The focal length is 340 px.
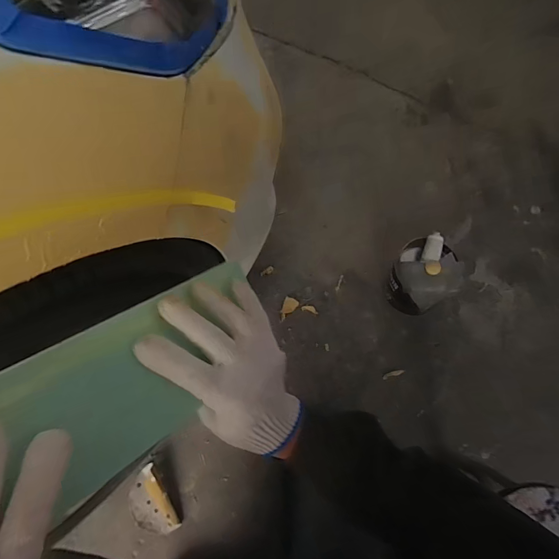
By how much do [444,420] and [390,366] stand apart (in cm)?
16.8

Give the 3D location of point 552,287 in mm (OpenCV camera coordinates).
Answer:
(752, 21, 936)

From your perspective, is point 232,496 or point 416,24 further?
point 416,24

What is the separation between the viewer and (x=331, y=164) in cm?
96.0

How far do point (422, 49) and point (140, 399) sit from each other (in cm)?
151.6

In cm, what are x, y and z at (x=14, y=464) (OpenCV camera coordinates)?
(-15.7, 11.0, 20.2)

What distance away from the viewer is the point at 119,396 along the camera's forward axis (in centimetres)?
25.4

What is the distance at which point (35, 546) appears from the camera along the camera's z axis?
191 millimetres

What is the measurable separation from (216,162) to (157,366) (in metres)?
0.292

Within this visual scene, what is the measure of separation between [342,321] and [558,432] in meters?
0.549

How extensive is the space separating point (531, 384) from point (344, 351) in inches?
18.17

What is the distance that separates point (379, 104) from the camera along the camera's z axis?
121.6 cm

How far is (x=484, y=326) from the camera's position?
0.856m

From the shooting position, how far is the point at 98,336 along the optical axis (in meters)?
0.252

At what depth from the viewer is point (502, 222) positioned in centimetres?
103.3

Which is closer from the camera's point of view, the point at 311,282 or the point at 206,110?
the point at 206,110

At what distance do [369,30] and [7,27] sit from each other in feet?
5.336

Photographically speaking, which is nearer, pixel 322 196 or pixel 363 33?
pixel 322 196

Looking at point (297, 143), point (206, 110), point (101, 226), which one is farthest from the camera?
point (297, 143)

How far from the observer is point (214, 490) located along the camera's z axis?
76.4 centimetres

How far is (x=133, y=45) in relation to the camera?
0.309 meters

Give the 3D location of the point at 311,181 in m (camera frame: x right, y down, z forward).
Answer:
(0.096, -0.289, 1.008)

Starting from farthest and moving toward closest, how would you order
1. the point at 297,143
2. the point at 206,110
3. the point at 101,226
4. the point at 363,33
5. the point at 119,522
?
the point at 363,33 > the point at 297,143 > the point at 119,522 > the point at 206,110 > the point at 101,226
